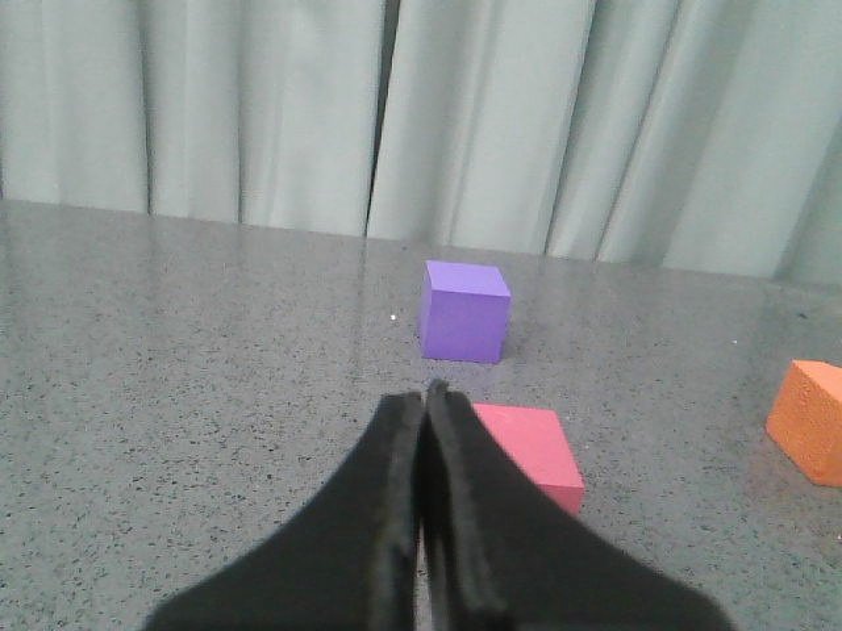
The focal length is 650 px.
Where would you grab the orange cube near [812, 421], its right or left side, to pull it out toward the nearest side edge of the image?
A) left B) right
B
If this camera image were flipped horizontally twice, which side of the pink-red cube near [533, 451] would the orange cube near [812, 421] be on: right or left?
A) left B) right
B
